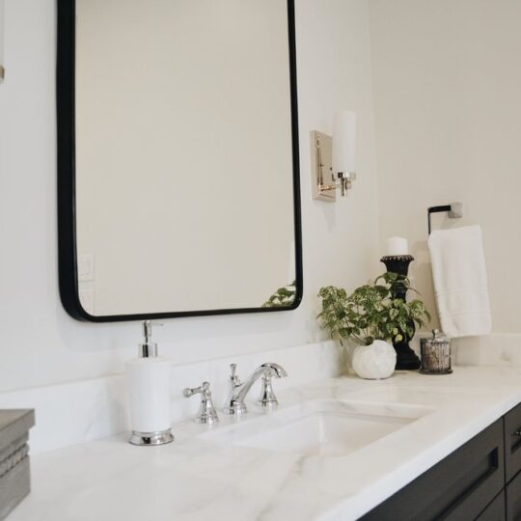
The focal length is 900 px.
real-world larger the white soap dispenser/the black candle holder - The black candle holder
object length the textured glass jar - 0.11 meters
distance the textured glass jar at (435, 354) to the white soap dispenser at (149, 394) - 0.85 meters
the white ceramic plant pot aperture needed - 0.10 meters
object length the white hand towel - 0.27 meters
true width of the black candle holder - 0.08 meters
